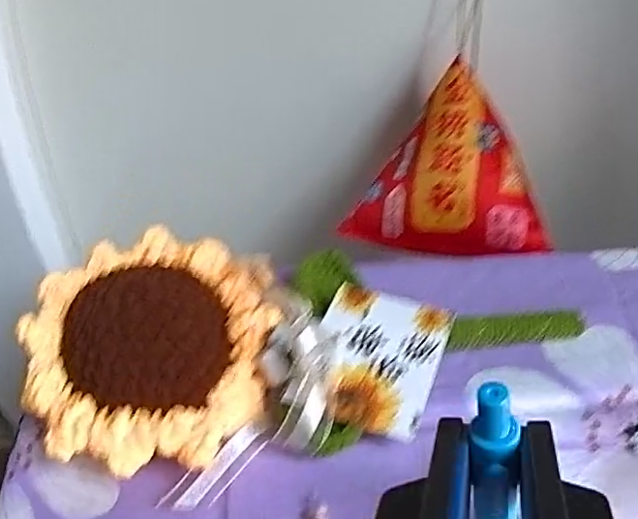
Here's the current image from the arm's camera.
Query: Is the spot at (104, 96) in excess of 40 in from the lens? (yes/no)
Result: No.
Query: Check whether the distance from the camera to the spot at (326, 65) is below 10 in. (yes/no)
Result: No.
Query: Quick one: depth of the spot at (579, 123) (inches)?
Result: 25.4 in.
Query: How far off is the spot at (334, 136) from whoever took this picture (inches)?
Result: 26.3 in.
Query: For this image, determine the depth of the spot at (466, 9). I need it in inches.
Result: 22.5 in.
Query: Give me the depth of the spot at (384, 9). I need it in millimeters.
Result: 575 mm.
